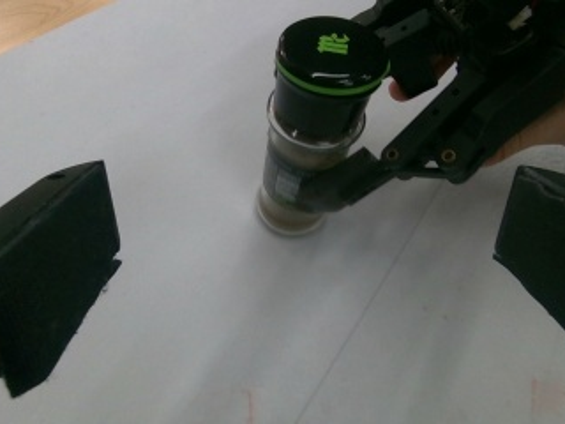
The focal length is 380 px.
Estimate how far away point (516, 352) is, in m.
0.196
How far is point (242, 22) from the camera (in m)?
0.322
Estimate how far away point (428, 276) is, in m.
0.214
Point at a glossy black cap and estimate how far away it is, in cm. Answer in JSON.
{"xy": [332, 59], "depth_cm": 13.2}
